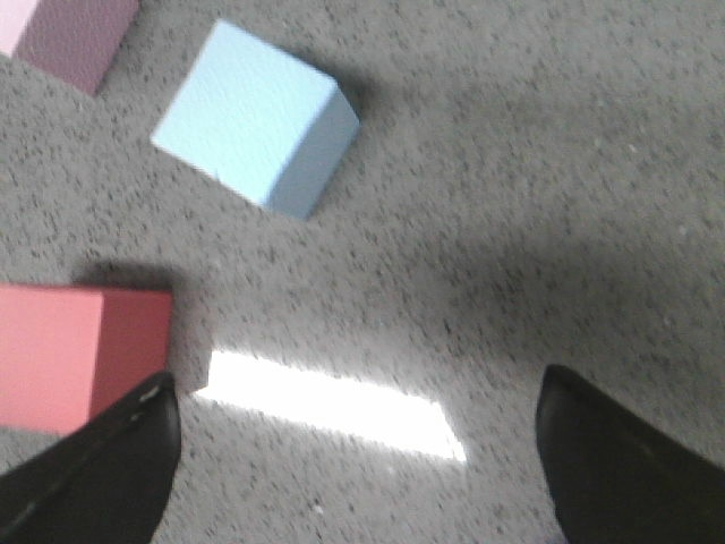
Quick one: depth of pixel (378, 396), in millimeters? 276 mm.
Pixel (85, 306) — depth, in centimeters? 23.7 cm.
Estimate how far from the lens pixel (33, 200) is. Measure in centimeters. 31.1 cm.
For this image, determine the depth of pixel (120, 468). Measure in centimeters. 8.5 cm.
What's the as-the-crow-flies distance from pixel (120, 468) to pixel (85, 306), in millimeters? 172 mm.
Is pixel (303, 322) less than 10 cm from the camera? No.
